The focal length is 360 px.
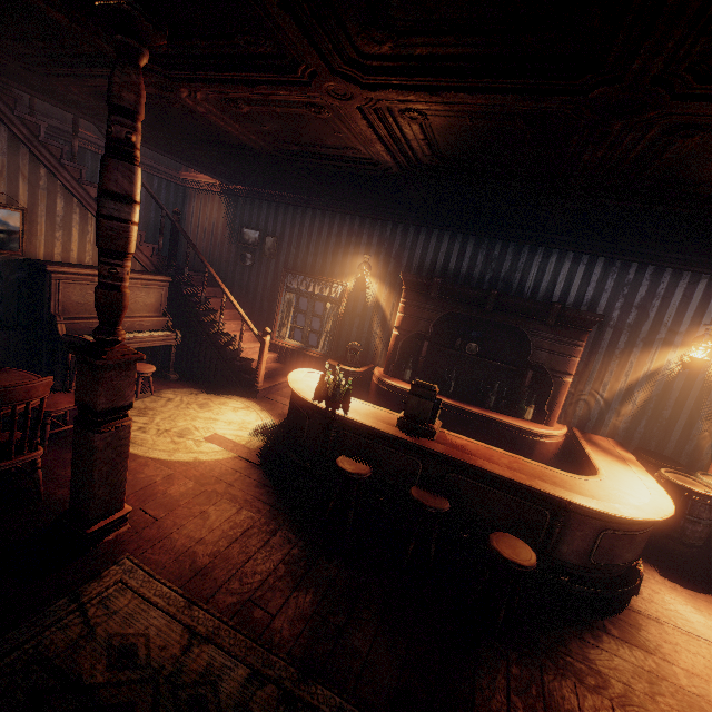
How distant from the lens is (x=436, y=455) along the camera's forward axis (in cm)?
407

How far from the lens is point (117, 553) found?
2961 mm

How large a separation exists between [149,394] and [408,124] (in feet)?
18.0

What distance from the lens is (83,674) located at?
2.10 m

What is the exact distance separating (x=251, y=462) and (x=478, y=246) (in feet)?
16.7

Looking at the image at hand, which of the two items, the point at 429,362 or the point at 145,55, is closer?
the point at 145,55

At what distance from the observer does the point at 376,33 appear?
200cm

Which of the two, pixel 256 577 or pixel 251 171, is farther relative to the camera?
pixel 251 171

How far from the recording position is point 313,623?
9.02ft

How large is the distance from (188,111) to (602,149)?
13.4ft

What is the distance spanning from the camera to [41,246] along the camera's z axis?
5.20 meters

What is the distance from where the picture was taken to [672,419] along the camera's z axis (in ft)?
18.1

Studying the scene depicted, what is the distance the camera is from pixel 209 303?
7.43 m

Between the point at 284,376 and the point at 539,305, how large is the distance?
5083mm

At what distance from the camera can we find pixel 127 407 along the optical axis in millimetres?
2904

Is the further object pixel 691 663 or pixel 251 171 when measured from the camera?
pixel 251 171

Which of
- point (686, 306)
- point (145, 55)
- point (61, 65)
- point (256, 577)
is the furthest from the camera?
point (686, 306)

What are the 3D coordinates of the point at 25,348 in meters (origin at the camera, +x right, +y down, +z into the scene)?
(-4.96, -0.11, 5.34)

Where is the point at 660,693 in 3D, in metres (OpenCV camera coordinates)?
(2.41, 2.68, 2.82)

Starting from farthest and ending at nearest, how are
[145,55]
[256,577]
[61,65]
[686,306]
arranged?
[686,306]
[61,65]
[256,577]
[145,55]

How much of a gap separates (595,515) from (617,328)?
11.0ft

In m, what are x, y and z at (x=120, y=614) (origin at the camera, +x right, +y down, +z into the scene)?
(-1.63, 1.80, 2.47)

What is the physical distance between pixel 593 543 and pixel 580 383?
3020 millimetres
